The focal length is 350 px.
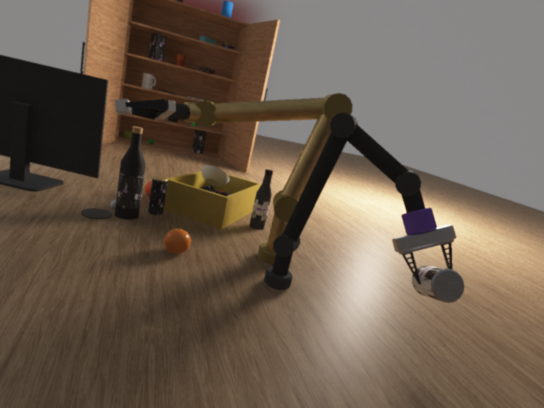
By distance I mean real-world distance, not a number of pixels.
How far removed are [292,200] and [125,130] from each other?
6.673ft

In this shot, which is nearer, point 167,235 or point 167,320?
point 167,320

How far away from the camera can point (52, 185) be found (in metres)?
1.302

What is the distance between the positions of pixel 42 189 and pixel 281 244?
0.913m

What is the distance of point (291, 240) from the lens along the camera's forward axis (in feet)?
2.994

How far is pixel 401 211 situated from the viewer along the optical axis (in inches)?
93.25

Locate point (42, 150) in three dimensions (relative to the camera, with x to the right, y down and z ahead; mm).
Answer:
(-820, -192, 1266)

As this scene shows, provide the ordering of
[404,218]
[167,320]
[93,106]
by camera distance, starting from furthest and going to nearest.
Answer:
[93,106] > [404,218] > [167,320]

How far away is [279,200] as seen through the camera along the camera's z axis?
104.1 cm

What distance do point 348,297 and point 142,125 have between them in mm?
2212

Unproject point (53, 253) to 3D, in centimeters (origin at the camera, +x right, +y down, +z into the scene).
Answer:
(-53.2, 12.1, 86.7)

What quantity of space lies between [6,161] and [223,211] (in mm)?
979

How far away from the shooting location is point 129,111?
99.2cm

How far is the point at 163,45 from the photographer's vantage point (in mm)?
2382

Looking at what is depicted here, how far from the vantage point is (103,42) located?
2048 millimetres

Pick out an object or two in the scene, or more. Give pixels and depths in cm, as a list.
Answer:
- bottle (262, 202): 133.9 cm
- can (439, 284): 77.6 cm
- monitor (49, 121): 123.9 cm

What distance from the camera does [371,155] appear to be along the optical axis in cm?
83.5
